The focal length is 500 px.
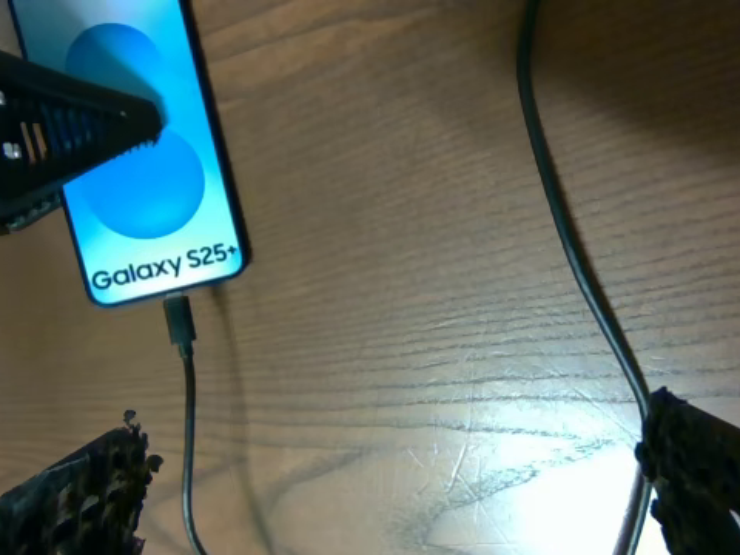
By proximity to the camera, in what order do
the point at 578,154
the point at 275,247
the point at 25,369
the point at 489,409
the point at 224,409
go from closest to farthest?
the point at 578,154 → the point at 489,409 → the point at 275,247 → the point at 224,409 → the point at 25,369

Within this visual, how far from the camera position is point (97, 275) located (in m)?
0.255

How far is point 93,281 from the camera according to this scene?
256 millimetres

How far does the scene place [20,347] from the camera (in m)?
0.348

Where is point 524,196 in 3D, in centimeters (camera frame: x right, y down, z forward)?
(6.0, -3.1, 19.3)

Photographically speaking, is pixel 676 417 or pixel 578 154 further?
pixel 578 154

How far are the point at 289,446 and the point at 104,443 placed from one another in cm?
18.6

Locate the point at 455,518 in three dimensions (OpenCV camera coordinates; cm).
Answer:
(3.9, 11.1, 22.9)

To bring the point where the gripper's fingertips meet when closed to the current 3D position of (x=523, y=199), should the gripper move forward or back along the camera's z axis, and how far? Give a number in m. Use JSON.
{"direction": "forward", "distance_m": 0.098}

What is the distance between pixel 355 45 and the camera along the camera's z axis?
0.211 m

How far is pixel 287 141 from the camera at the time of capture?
0.762 ft

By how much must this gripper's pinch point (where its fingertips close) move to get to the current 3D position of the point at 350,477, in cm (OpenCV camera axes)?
(-1.0, 6.5, 15.4)

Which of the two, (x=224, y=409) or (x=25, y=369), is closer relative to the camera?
(x=224, y=409)

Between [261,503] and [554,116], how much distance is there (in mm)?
244

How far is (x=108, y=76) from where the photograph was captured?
0.809ft

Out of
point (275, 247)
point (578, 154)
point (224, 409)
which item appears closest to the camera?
point (578, 154)

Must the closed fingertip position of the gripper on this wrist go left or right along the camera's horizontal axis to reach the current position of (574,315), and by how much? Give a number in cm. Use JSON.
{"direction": "right", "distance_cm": 7.9}

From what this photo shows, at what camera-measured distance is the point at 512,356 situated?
0.205 metres

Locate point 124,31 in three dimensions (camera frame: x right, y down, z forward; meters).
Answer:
(-0.120, -0.120, 0.242)

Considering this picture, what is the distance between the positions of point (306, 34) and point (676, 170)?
159 millimetres

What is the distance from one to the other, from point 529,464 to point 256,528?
16.3 cm

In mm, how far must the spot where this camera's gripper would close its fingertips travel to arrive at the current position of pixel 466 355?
125

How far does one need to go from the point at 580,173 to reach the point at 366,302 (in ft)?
0.343

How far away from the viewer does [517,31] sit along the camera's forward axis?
184 millimetres

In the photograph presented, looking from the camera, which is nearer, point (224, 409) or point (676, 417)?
point (676, 417)

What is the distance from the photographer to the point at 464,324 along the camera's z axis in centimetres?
21.1

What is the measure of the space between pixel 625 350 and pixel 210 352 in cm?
20.4
